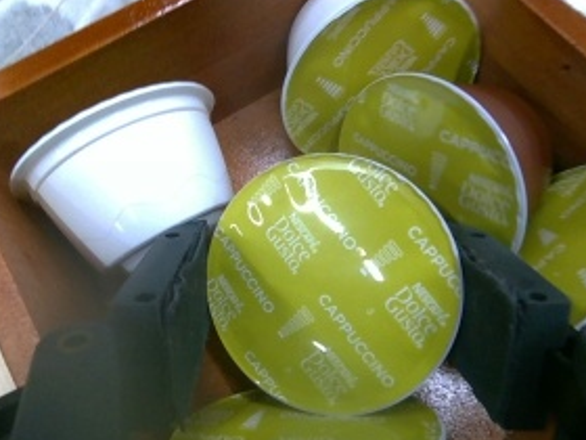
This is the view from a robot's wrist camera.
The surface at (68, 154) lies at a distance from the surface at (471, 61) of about 4 inches.
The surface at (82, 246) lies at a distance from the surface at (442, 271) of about 3 inches.
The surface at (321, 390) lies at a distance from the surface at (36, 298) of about 2 inches.
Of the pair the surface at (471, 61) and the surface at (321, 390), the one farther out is the surface at (471, 61).
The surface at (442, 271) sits 3 inches from the camera.
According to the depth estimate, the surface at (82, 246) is 4 inches from the camera.
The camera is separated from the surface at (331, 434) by 3 inches.
